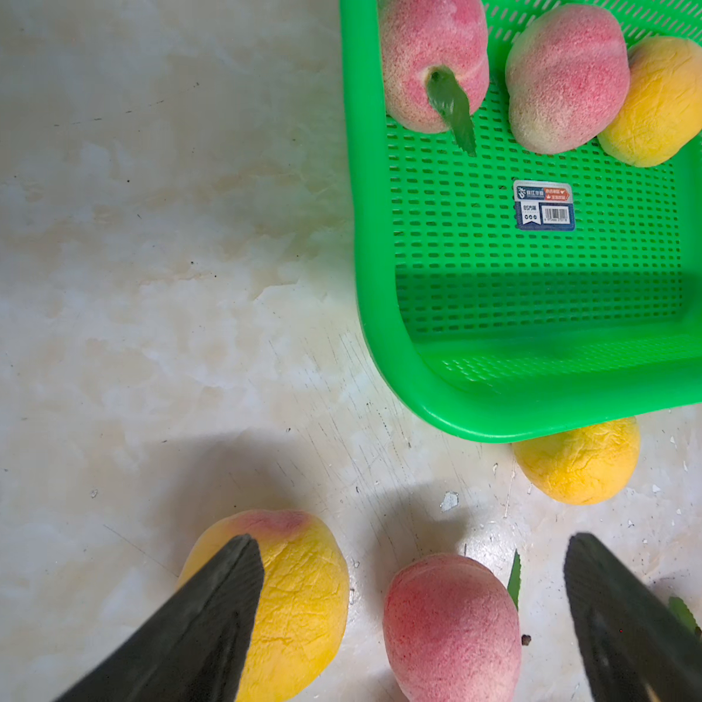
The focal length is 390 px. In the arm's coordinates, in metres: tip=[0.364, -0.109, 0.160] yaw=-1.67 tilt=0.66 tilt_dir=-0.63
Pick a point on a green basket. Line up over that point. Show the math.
Green basket: pixel (450, 419)
Spot straight below the gripper: (315, 453)
Error right in the picture: about 0.038 m
Error up in the picture: about 0.027 m
Picture right, in the arm's axes = (cos(yaw), sin(yaw)) = (cos(-1.67), sin(-1.67)) = (-0.099, -0.995)
Picture up, in the arm's axes = (-sin(yaw), cos(yaw)) = (0.995, -0.099)
Move = error right * picture right + error up * picture up = 0.038 * (-0.099, -0.995) + 0.027 * (0.995, -0.099) = (0.023, -0.040) m
New position = tip + move = (0.364, -0.109) + (0.023, -0.040) = (0.387, -0.149) m
Length of the move = sqrt(0.023^2 + (-0.040)^2) = 0.046 m
Lined up already (within 0.02 m)? 0.046 >= 0.02, so no
